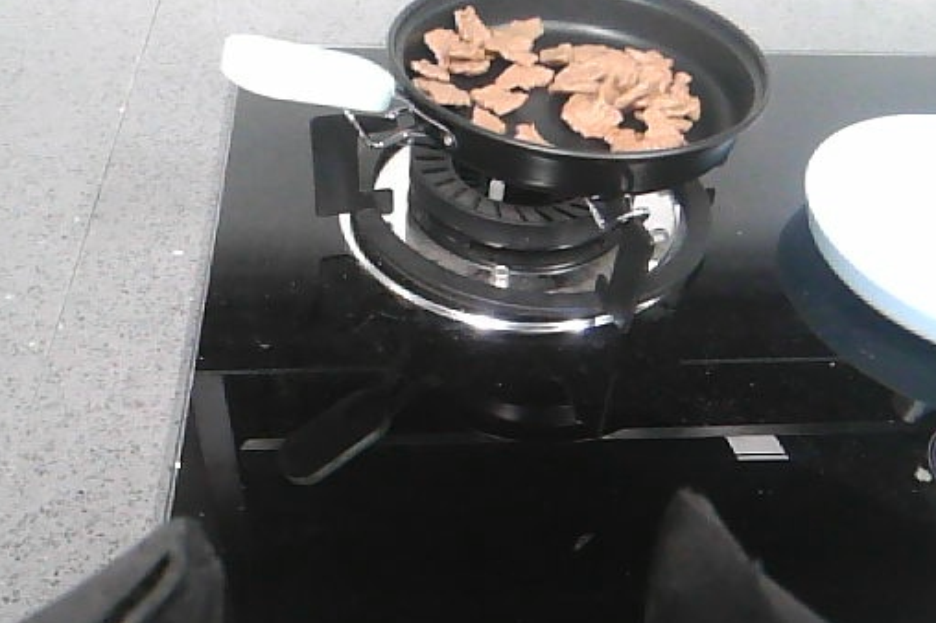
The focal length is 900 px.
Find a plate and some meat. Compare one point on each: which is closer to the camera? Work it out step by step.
Plate: at (924, 201), depth ≈ 47.9 cm
Meat: at (502, 100), depth ≈ 39.7 cm
Compare the depths: 39.7 < 47.9
Closer to the camera: meat
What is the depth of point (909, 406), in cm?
37.9
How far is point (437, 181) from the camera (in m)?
0.411
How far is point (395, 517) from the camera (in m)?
0.326
